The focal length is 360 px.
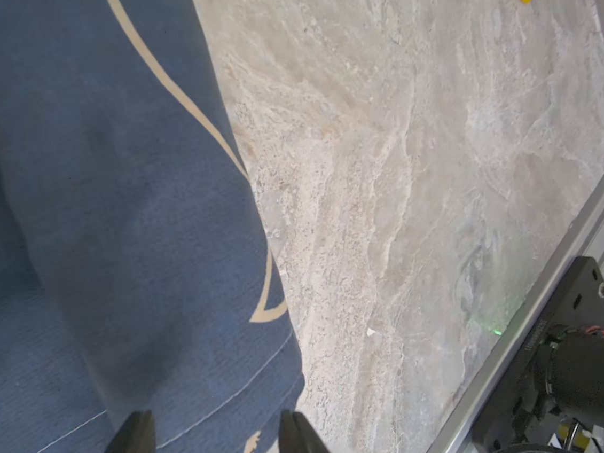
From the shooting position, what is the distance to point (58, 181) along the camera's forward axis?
10.0 centimetres

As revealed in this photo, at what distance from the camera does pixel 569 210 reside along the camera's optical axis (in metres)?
0.394

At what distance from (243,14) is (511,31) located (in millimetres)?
249

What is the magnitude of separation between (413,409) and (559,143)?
26.5 centimetres

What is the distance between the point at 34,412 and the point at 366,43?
0.264 metres

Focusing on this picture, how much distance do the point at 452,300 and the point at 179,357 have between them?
236 millimetres

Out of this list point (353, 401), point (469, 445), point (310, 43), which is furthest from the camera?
point (469, 445)

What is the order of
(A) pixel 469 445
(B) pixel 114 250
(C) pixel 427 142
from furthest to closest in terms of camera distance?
(A) pixel 469 445 → (C) pixel 427 142 → (B) pixel 114 250

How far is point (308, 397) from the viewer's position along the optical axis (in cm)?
22.3

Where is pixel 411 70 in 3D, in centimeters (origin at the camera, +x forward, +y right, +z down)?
(26.8, 7.2, -10.1)

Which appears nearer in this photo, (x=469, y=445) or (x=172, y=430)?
(x=172, y=430)

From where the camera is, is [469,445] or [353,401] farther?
[469,445]

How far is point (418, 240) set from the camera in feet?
0.905

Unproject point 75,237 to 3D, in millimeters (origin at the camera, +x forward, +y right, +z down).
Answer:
(104, -73, 4)

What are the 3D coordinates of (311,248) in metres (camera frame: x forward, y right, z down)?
(0.222, 0.003, 0.012)

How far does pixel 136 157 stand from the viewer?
0.110m

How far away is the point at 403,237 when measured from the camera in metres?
0.267

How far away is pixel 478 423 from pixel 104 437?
27.2 centimetres

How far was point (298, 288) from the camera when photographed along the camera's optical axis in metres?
0.217

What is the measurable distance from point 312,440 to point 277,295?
0.068 meters

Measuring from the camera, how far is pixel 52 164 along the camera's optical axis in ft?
0.323

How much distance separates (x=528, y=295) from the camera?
35.6cm
